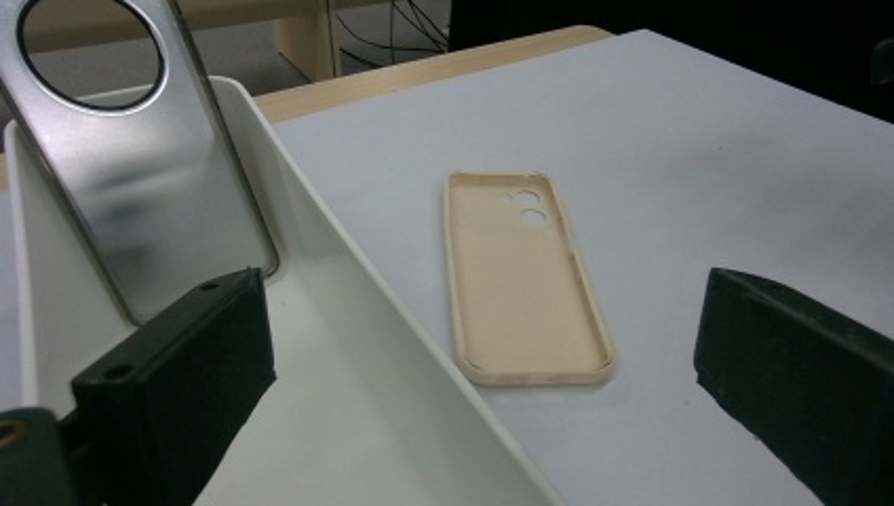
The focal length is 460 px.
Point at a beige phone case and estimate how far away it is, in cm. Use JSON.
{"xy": [530, 327], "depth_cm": 25.4}
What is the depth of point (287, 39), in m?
1.926
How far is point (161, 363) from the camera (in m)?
0.061
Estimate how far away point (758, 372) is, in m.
0.077
